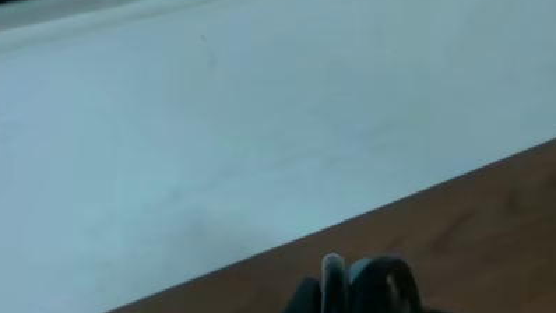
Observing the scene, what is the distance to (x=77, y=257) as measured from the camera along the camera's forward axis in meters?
0.564

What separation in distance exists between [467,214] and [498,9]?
285mm

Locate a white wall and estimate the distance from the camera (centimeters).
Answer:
(313, 71), 50.9 centimeters

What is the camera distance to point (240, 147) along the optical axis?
0.539 meters

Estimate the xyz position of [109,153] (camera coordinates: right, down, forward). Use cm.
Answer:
(-17.1, -0.4, 49.9)

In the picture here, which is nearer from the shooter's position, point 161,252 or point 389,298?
point 389,298

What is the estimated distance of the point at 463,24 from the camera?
0.526 m

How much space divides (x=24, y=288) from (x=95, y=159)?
7.51 inches

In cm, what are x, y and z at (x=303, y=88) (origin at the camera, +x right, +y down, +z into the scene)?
(3.1, -7.7, 51.7)

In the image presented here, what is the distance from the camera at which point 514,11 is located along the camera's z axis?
536 millimetres

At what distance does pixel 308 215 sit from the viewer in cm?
63.2

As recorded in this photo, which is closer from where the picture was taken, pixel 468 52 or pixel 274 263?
pixel 468 52

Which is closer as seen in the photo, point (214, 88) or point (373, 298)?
point (373, 298)

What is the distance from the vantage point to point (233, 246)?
0.623 meters

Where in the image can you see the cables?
[383, 295]

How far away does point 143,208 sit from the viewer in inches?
21.64

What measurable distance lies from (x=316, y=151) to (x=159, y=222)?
206mm

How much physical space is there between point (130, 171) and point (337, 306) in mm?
470

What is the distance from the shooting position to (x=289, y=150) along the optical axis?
561 millimetres
